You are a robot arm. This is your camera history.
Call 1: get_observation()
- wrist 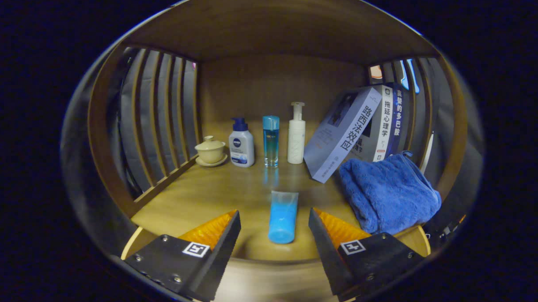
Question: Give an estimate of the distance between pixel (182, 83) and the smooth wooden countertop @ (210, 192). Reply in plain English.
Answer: The smooth wooden countertop @ (210, 192) lies at a distance from pixel (182, 83) of about 12.3 in.

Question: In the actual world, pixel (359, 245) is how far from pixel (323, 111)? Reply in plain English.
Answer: distance from pixel (359, 245) to pixel (323, 111) is roughly 15.9 in

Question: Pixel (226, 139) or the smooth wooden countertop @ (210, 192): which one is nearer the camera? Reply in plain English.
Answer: Looking at pixel (226, 139) and the smooth wooden countertop @ (210, 192), what sits nearer the lens is the smooth wooden countertop @ (210, 192).

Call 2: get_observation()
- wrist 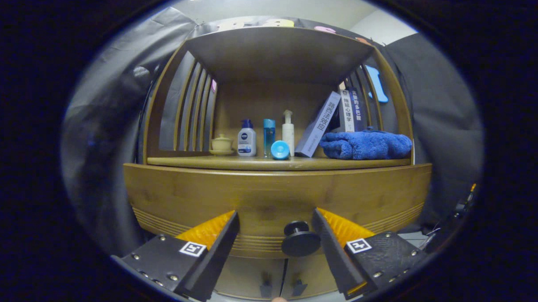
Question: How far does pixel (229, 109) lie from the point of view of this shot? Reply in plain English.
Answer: Along the camera's viewing axis, pixel (229, 109) is 22.2 in out.

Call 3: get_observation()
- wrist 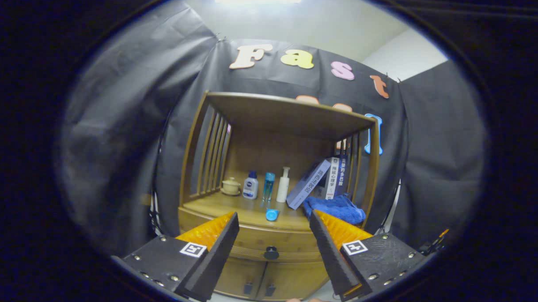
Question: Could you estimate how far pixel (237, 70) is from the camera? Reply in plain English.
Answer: Along the camera's viewing axis, pixel (237, 70) is 31.4 in out.

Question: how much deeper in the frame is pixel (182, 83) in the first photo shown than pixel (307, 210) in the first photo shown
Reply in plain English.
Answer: From the camera, pixel (182, 83) in the first photo shown is more distant than pixel (307, 210) in the first photo shown by 3.1 in.

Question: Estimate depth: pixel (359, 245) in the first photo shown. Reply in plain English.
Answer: Pixel (359, 245) in the first photo shown has a depth from the camera of 2.1 in.

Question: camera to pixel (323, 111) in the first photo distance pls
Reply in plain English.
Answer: The range from the camera to pixel (323, 111) in the first photo is 15.3 in.

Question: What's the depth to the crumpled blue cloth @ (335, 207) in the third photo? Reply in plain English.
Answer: The crumpled blue cloth @ (335, 207) in the third photo sits 13.8 in from the camera.

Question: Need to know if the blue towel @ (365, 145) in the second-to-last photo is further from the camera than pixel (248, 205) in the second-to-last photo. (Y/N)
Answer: Y

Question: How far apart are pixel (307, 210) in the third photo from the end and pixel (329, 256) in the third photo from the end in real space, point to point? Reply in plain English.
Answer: Between pixel (307, 210) in the third photo from the end and pixel (329, 256) in the third photo from the end, the distance is 5.8 in.

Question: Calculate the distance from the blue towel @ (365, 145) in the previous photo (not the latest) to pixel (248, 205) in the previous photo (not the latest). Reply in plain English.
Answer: The distance of the blue towel @ (365, 145) in the previous photo (not the latest) from pixel (248, 205) in the previous photo (not the latest) is about 8.3 in.

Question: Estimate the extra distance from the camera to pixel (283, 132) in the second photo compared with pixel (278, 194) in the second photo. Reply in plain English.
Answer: The additional distance from the camera to pixel (283, 132) in the second photo, beyond pixel (278, 194) in the second photo, is 13.9 in.

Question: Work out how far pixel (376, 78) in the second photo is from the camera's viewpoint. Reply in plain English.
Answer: Pixel (376, 78) in the second photo sits 24.0 in from the camera.

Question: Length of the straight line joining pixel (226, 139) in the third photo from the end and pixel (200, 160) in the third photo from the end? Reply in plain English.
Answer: Straight-line distance, pixel (226, 139) in the third photo from the end to pixel (200, 160) in the third photo from the end: 4.4 in.

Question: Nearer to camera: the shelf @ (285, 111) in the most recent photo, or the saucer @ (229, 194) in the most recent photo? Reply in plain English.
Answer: Of the shelf @ (285, 111) in the most recent photo and the saucer @ (229, 194) in the most recent photo, the one in front from the camera's view is the shelf.

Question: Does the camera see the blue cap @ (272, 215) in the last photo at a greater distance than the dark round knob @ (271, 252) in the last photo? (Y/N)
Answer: Y

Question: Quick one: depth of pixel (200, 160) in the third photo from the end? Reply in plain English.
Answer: Along the camera's viewing axis, pixel (200, 160) in the third photo from the end is 14.3 in out.

